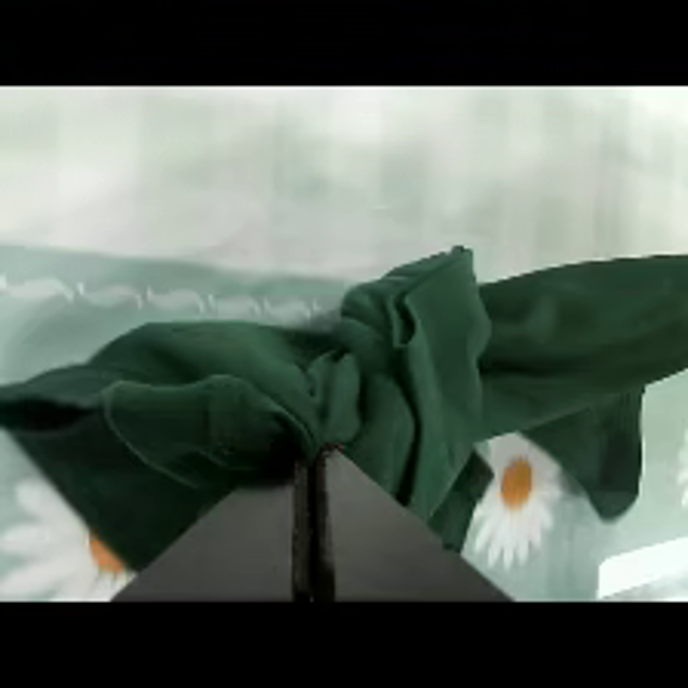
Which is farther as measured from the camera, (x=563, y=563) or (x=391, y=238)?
(x=563, y=563)

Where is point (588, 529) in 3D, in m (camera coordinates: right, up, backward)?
(0.223, -0.145, -0.616)

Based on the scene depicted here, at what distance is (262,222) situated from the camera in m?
0.398

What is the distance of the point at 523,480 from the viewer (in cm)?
55.7

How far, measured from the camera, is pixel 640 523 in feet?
2.189

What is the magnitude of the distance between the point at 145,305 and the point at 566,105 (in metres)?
0.372

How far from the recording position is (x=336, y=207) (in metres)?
0.428

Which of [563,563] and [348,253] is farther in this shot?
[563,563]

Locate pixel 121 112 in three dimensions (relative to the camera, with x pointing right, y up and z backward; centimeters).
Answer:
(-9.4, 11.5, -34.8)

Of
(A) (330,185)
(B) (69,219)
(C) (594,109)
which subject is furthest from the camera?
(C) (594,109)

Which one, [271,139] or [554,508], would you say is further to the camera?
[554,508]

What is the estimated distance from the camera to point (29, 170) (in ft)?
1.062

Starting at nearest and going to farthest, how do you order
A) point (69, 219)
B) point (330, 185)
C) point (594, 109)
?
1. point (69, 219)
2. point (330, 185)
3. point (594, 109)

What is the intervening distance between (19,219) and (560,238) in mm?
395

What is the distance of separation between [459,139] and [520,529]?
290mm

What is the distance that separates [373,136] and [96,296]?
19.7cm

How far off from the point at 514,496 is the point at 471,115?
27.6 centimetres

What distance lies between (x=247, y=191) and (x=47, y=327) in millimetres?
127

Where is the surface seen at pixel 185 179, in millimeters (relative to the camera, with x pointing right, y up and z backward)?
(-67, 88, -369)

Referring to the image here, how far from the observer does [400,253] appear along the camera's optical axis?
46.1 centimetres

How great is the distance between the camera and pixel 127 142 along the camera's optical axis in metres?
0.351

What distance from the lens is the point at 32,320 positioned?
12.86 inches

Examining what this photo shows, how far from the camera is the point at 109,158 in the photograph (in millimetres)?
345
